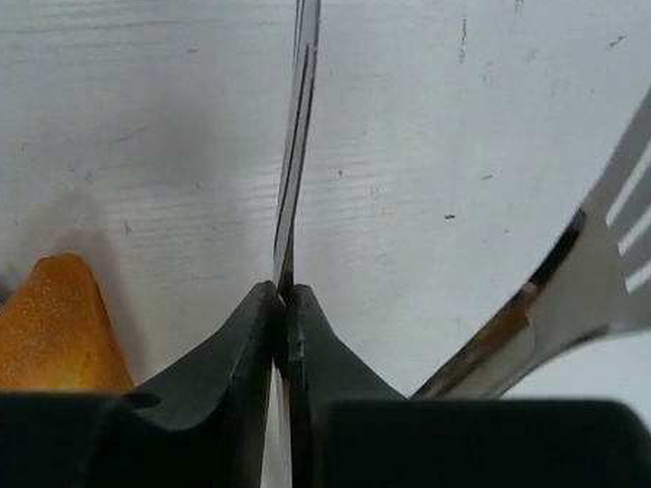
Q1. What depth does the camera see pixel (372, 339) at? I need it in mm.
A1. Along the camera's viewing axis, pixel (372, 339) is 253 mm out.

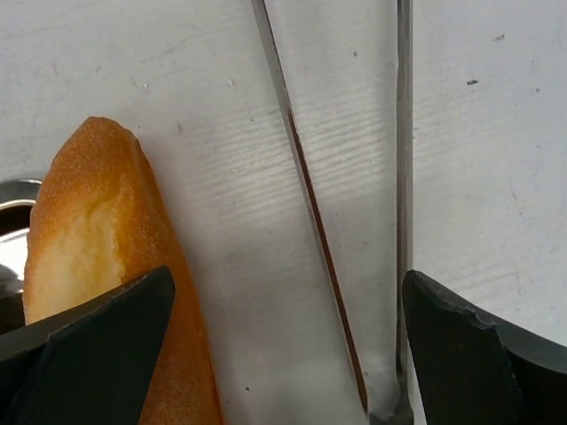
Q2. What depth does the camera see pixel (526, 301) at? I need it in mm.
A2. Along the camera's viewing axis, pixel (526, 301) is 182 mm out.

